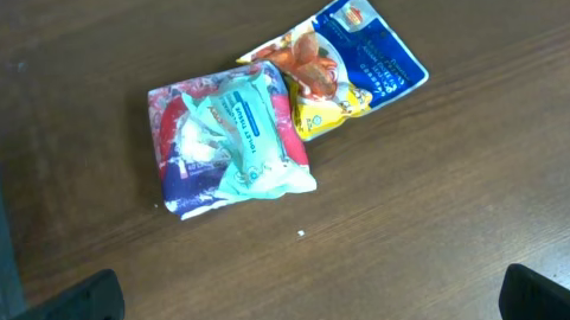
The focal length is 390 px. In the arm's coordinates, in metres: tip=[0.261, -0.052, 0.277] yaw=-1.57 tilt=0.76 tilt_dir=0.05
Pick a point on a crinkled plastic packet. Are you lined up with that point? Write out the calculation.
Crinkled plastic packet: pixel (348, 63)
Going straight down, the gripper lands at: (322, 277)
Error right in the picture ≈ 0.026 m
Error up in the picture ≈ 0.220 m
Picture right, in the arm's axes = (cos(yaw), sin(yaw)) = (cos(-1.57), sin(-1.57)) = (0.001, -1.000)
Picture up, in the arm's axes = (-sin(yaw), cos(yaw)) = (1.000, 0.001)
Move = error right × picture right + error up × picture up = 0.026 × (0.001, -1.000) + 0.220 × (1.000, 0.001) = (0.220, -0.026) m
Goal = tip + move = (0.261, -0.052) + (0.220, -0.026) = (0.481, -0.078) m
Distance to move = √(0.220² + (-0.026)²) = 0.222 m
Lined up (within 0.02 m)? 0.222 ≥ 0.02, so no
